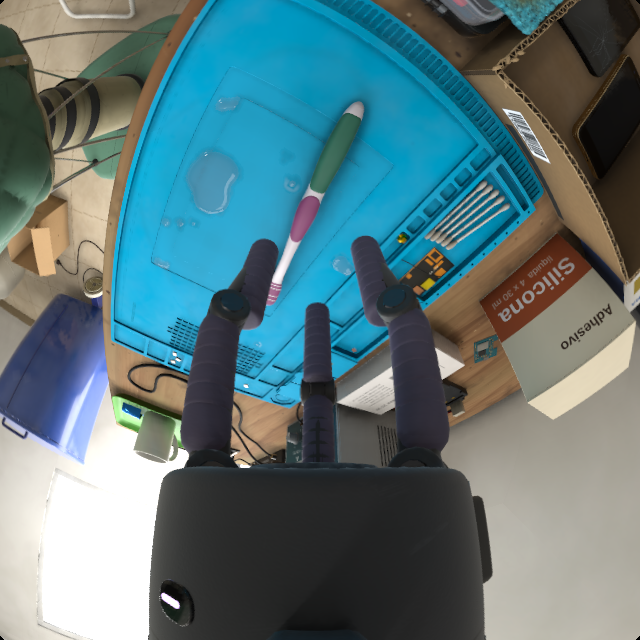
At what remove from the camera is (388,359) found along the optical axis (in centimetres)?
30.9

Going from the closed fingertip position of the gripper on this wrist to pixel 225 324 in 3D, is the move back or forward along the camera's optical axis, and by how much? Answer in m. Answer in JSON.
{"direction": "back", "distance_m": 0.049}

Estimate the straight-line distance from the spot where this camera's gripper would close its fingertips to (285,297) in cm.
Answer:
13.6

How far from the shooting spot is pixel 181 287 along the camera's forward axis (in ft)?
0.813

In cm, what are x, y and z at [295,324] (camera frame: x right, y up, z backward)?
(-2.6, -0.5, -28.8)

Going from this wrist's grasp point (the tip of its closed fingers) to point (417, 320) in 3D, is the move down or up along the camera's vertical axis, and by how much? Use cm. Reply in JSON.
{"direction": "down", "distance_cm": 1.7}

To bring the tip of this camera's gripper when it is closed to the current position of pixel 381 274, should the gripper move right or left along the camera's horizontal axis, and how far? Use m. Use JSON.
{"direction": "right", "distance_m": 0.025}

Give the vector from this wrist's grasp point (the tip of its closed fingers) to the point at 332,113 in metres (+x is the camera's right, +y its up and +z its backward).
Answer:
(0.010, 0.119, -0.014)

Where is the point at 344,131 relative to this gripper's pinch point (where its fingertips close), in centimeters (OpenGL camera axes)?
(1.8, 10.3, -1.4)

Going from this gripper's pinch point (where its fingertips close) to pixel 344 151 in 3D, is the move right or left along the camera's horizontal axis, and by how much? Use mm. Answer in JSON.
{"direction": "right", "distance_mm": 18}

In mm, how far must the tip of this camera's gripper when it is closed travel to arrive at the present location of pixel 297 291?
129

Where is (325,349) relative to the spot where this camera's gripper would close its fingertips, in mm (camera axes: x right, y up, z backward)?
(5, -31, -2)

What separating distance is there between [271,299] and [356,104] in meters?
0.174

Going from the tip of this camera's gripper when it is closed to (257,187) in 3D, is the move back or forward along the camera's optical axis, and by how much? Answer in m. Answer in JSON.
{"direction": "forward", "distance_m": 0.053}

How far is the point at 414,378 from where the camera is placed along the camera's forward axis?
66 mm

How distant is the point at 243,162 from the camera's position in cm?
16.7

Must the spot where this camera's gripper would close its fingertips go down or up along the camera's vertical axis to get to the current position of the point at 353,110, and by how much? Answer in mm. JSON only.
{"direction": "up", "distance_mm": 115}

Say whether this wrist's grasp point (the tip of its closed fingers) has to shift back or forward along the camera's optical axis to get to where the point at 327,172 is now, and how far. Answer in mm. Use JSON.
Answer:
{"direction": "forward", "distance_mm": 32}
